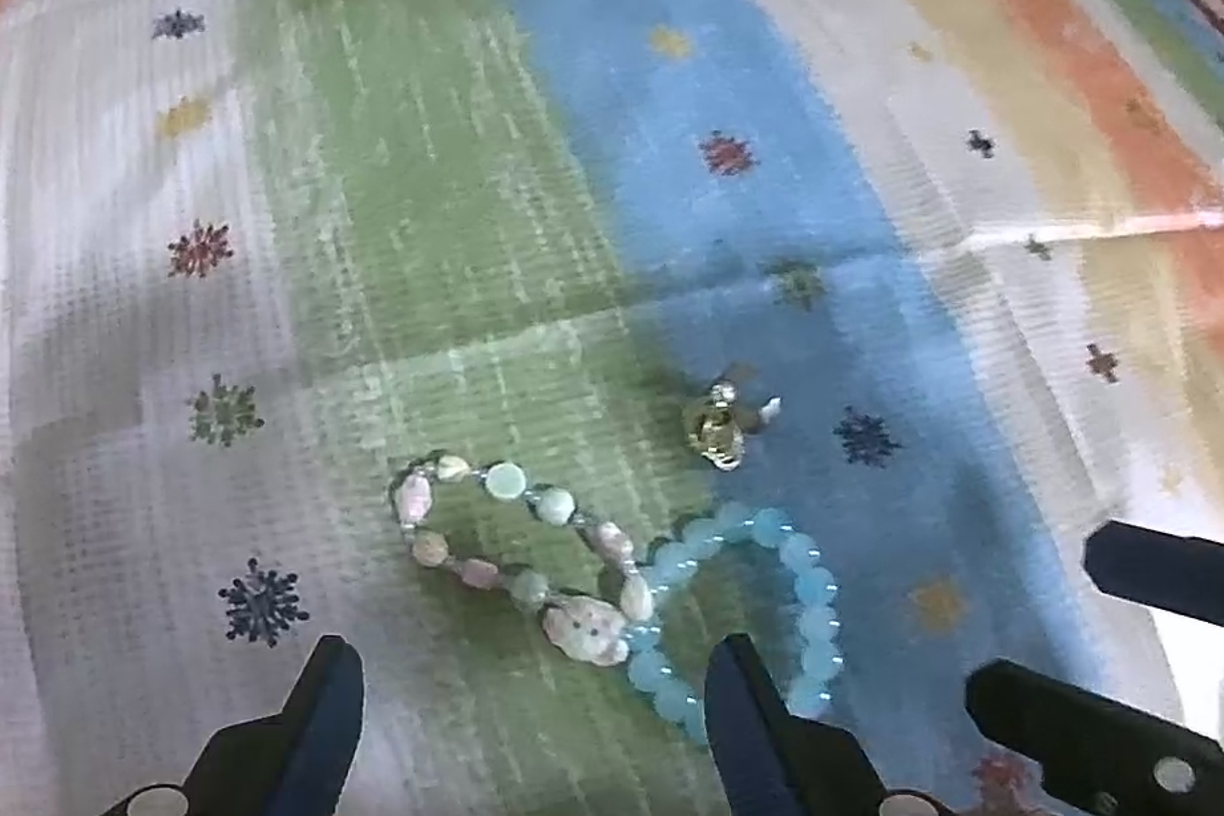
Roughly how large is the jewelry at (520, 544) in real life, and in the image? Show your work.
Physical span: about 7.5 cm
Opposite edges: (403, 472), (643, 620)
Span in pixels = sqrt((643 - 403)^2 + (620 - 472)^2) = 282 px
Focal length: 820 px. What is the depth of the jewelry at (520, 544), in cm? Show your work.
Depth = focal length * physical span / span in pixels = 820 * 7.5 / 282 = 21.8 cm
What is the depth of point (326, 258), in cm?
24.3
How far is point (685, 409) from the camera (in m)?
0.24
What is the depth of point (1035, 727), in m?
0.12
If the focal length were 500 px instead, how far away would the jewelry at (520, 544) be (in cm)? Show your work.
Depth = focal length * physical span / span in pixels = 500 * 7.5 / 282 = 13.3 cm
